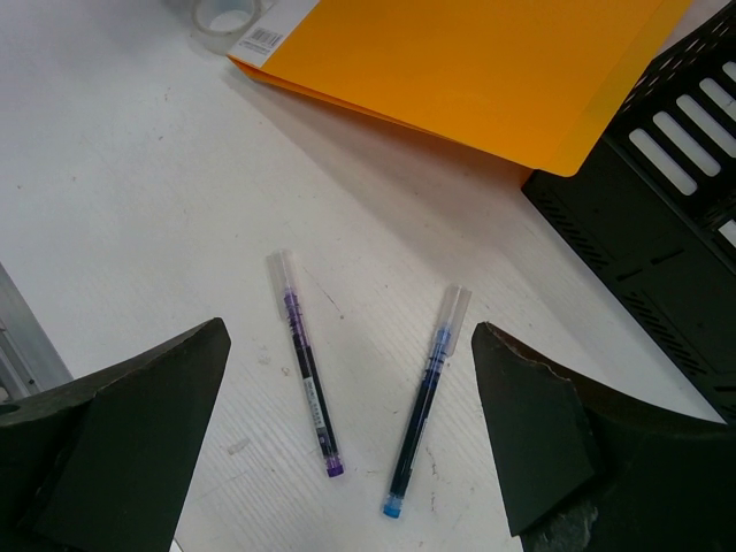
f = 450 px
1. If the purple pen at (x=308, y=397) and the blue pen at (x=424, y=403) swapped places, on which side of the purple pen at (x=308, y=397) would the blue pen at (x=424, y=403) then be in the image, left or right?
left
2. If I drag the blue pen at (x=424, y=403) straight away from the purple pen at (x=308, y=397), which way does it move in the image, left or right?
right
